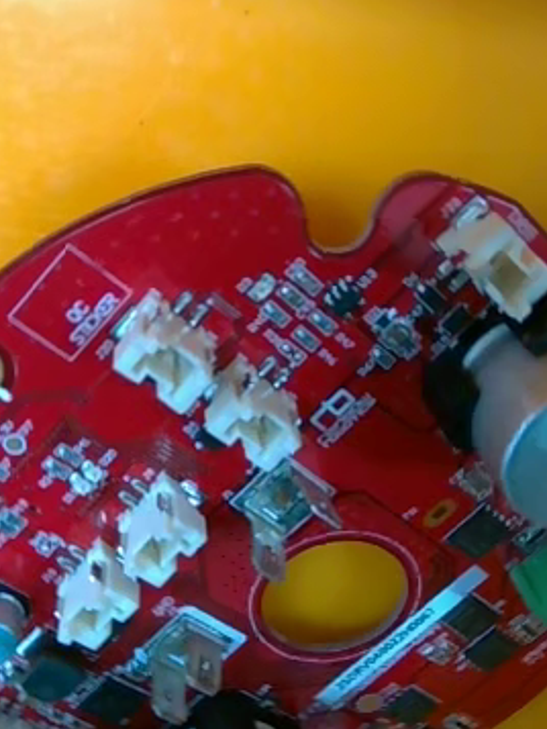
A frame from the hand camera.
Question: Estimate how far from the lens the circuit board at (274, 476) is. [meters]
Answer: 0.088 m.

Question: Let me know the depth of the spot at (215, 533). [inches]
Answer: 3.6 in.

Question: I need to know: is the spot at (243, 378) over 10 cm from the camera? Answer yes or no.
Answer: No.

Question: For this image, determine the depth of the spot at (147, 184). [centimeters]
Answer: 8.6 cm.

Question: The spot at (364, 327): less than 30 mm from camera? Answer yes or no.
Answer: No.

